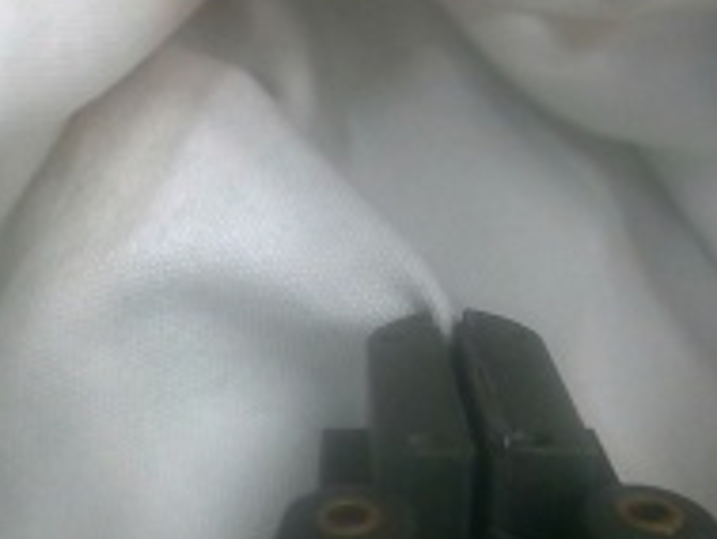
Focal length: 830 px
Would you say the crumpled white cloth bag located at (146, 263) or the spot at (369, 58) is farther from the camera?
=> The spot at (369, 58).
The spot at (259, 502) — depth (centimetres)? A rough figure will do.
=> ~11 centimetres.
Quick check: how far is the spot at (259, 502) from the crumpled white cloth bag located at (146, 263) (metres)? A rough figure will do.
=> ~0.04 metres.
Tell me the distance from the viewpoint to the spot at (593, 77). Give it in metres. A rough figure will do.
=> ~0.15 metres.
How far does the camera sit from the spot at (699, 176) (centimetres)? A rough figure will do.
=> ~16 centimetres.
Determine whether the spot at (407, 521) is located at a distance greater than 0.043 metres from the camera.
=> Yes.
